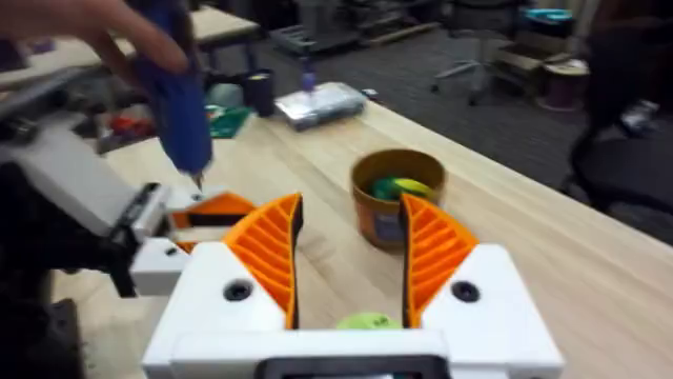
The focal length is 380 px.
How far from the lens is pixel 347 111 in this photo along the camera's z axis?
3.076 ft

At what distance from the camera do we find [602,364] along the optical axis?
410 mm

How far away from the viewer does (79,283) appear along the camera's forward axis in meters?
0.532

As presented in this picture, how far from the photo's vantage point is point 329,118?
91.7 centimetres
